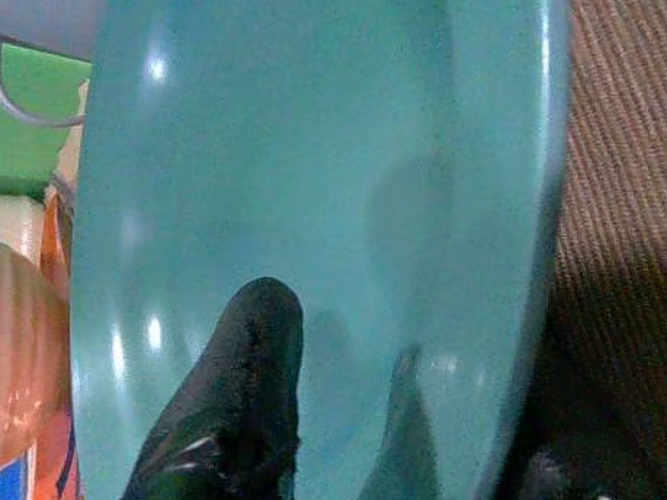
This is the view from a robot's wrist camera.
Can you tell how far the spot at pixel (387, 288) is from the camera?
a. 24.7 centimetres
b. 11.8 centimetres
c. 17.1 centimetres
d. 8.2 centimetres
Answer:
b. 11.8 centimetres
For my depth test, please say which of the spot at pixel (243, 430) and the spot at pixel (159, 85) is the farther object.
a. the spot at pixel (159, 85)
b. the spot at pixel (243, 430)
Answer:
a. the spot at pixel (159, 85)
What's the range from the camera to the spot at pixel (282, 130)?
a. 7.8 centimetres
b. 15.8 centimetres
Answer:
b. 15.8 centimetres
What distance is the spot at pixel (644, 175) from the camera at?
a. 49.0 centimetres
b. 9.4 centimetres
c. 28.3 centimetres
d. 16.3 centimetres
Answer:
b. 9.4 centimetres
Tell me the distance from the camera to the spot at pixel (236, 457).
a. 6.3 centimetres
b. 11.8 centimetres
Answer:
a. 6.3 centimetres
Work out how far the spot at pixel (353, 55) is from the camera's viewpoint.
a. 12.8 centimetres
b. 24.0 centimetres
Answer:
a. 12.8 centimetres
